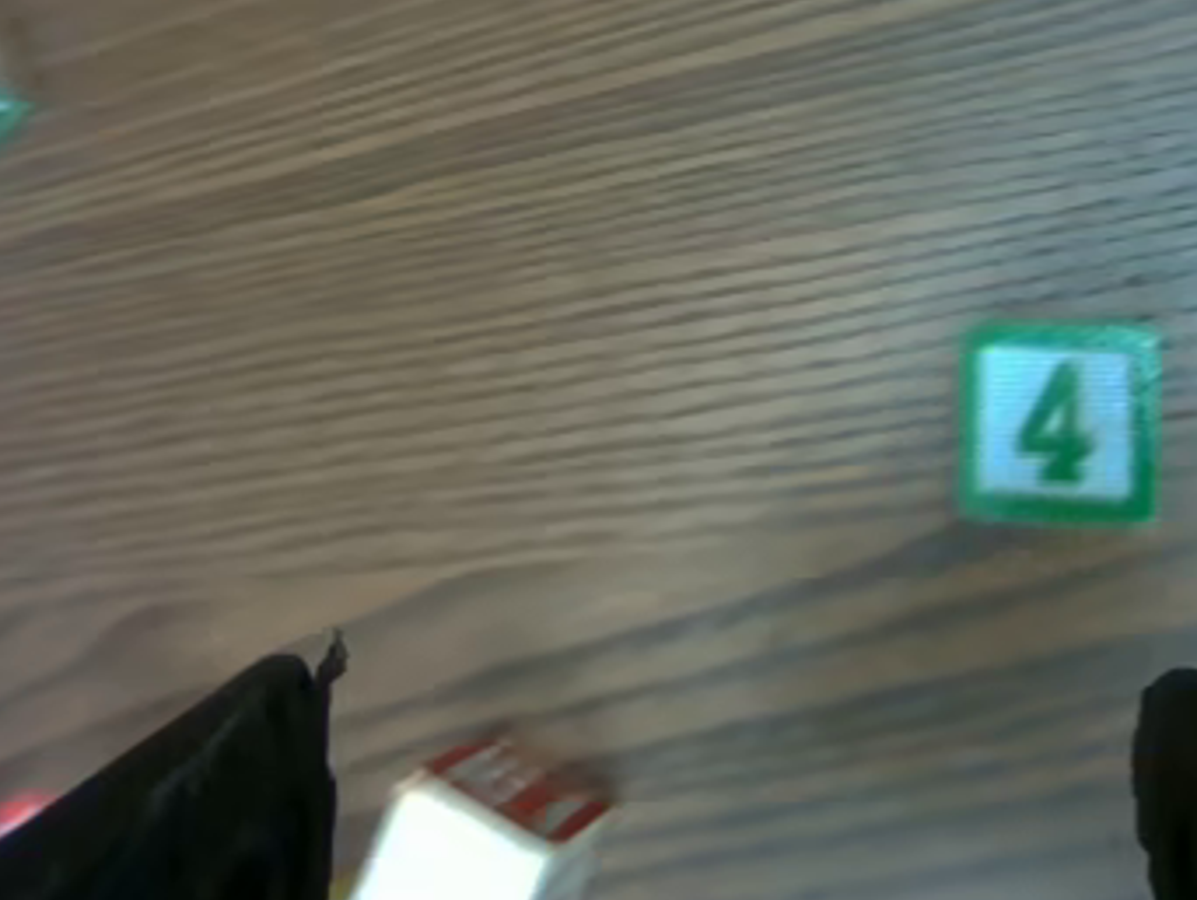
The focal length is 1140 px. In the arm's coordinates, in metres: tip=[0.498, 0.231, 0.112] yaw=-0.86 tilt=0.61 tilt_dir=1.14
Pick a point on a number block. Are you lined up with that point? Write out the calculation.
Number block: at (1062, 379)
Going straight down, the gripper lands at: (938, 578)
Offset right in the image ~ 0.022 m
Offset up in the image ~ 0.034 m
Image right, in the arm's axes = (cos(yaw), sin(yaw)) = (cos(-0.86), sin(-0.86)) = (0.652, -0.758)
Image up, in the arm's axes = (-sin(yaw), cos(yaw)) = (0.758, 0.652)
Move = offset right * image right + offset up * image up = 0.022 * (0.652, -0.758) + 0.034 * (0.758, 0.652) = (0.040, 0.005) m
Goal = tip + move = (0.498, 0.231) + (0.040, 0.005) = (0.538, 0.236) m
Distance to move = sqrt(0.040**2 + 0.005**2) = 0.040 m
Lined up (within 0.02 m)? 0.040 >= 0.02, so no
